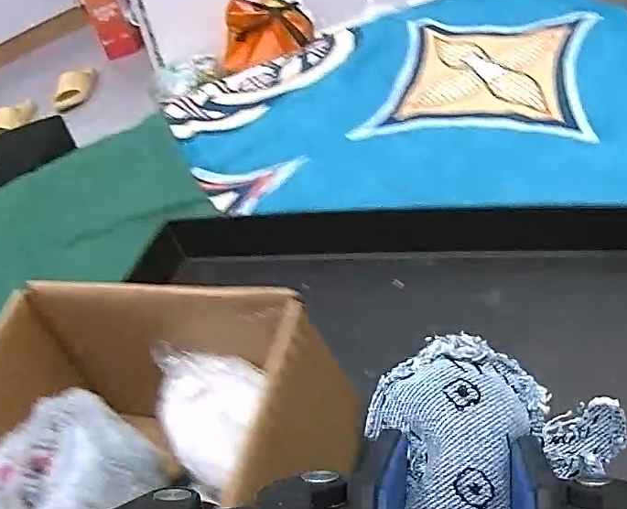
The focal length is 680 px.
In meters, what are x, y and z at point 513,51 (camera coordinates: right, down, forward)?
(0.160, -0.169, 0.529)

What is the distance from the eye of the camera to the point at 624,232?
323 mm

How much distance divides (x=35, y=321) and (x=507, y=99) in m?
0.357

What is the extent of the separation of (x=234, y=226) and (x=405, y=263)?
4.24 inches

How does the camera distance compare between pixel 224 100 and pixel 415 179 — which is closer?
pixel 415 179

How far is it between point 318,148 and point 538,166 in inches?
6.60

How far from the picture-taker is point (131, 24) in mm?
1973

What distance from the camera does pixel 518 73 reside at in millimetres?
503

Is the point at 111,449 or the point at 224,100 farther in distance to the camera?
the point at 224,100

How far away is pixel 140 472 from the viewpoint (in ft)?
0.826

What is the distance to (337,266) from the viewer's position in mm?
394

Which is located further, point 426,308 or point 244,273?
point 244,273

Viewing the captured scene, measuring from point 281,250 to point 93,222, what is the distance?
19.8 centimetres

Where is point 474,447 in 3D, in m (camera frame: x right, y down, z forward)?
(0.031, 0.038, 0.127)

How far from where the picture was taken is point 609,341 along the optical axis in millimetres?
297

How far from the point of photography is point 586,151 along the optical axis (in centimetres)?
41.6

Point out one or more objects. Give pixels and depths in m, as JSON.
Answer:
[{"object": "brown cardboard box", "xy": [296, 385], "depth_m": 0.233}, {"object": "pale blue denim stuffed toy", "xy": [462, 459], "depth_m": 0.127}]

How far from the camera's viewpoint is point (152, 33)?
4.876 feet
